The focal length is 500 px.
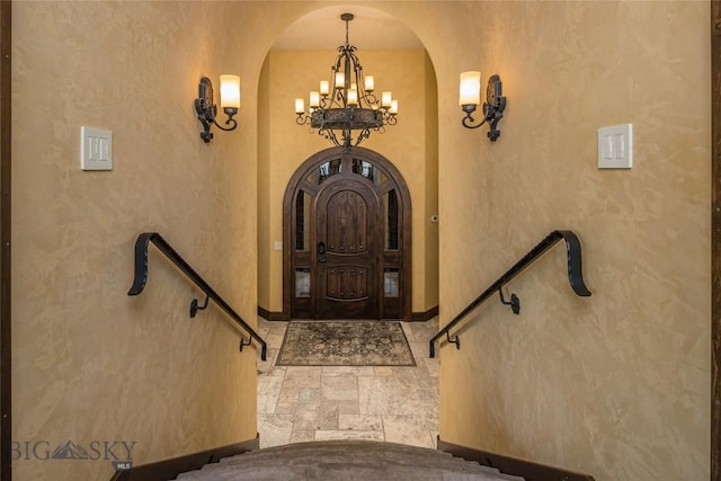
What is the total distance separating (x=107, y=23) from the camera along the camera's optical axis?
1526mm

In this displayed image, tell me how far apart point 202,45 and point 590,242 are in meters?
1.82

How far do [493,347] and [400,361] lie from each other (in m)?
2.94

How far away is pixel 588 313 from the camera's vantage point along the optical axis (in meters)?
1.58

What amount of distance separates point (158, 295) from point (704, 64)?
1.80 meters

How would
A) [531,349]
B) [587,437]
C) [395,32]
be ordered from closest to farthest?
[587,437] → [531,349] → [395,32]

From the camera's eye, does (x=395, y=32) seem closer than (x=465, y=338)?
No

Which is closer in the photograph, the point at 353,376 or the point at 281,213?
the point at 353,376

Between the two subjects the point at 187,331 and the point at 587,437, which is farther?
the point at 187,331

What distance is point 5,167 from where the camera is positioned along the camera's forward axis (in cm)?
116

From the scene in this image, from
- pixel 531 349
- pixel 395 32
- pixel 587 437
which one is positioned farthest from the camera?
pixel 395 32

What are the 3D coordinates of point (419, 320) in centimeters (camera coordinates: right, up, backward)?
(80, -109, -685)

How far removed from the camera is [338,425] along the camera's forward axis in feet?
12.3

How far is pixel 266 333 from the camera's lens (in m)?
6.24

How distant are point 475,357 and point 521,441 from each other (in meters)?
0.68

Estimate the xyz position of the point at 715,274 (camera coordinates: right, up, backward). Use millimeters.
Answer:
(788, -75, -1116)

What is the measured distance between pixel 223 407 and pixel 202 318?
0.62m

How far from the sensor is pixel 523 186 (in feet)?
6.70

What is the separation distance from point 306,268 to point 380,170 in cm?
166

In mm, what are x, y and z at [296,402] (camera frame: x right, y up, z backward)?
(-528, -1346, -4176)

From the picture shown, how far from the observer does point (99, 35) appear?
1.49 metres

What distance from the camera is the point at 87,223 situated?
145 cm

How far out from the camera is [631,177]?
1.38 metres
